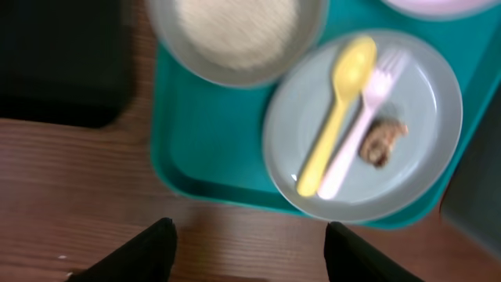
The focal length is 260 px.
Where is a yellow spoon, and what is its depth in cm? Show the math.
Location: (352, 70)
Opposite edges: (297, 190), (368, 36)
Apparent span = √((368 − 297)² + (190 − 36)²) = 170 px
Real span ≈ 15.6 cm
Depth = focal length × real span / apparent span = 260 × 15.6 / 170 = 23.9 cm
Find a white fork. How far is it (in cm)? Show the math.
Location: (392, 63)
Opposite edges: (320, 196), (399, 49)
Apparent span = √((399 − 320)² + (196 − 49)²) = 167 px
Real span ≈ 15.8 cm
Depth = focal length × real span / apparent span = 260 × 15.8 / 167 = 24.6 cm
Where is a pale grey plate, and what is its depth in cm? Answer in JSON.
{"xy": [378, 191], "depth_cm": 27.5}
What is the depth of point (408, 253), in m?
0.314
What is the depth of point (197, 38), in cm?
21.1
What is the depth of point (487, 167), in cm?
24.6
